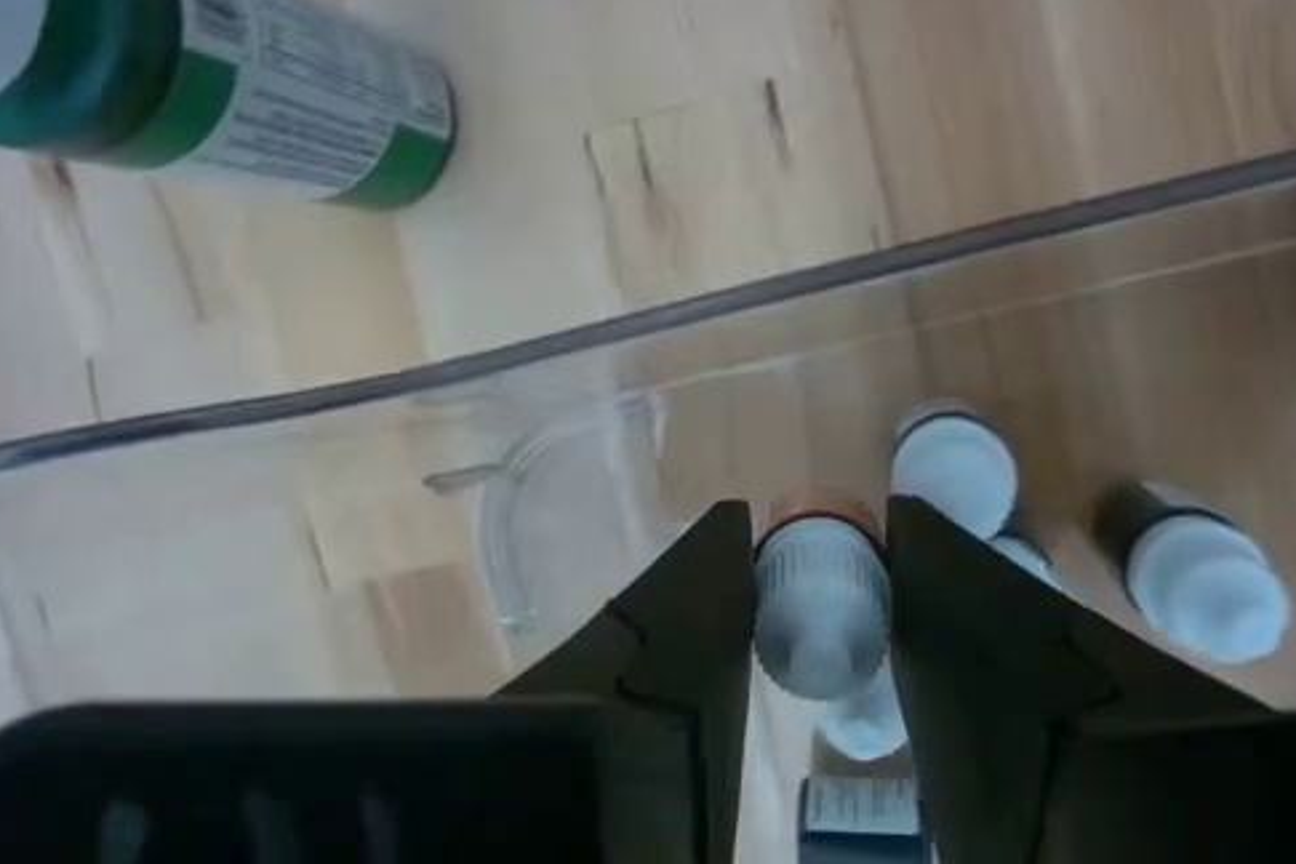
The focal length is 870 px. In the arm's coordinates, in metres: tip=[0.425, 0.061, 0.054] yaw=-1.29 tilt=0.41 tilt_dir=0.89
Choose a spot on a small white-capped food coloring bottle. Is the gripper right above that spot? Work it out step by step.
Small white-capped food coloring bottle: at (820, 617)
Where the gripper would land: (828, 543)
Error right in the image ≈ 0.003 m
Error up in the image ≈ -0.005 m
Image right, in the arm's axes = (cos(yaw), sin(yaw)) = (cos(-1.29), sin(-1.29)) = (0.277, -0.961)
Image up, in the arm's axes = (-sin(yaw), cos(yaw)) = (0.961, 0.277)
Move = error right · image right + error up · image up = 0.003 · (0.277, -0.961) + (-0.005) · (0.961, 0.277) = (-0.004, -0.004) m
New position = tip + move = (0.425, 0.061) + (-0.004, -0.004) = (0.421, 0.057) m
Distance to move = √((-0.004)² + (-0.004)²) = 0.006 m
Lined up (within 0.02 m)? 0.006 < 0.02, so yes
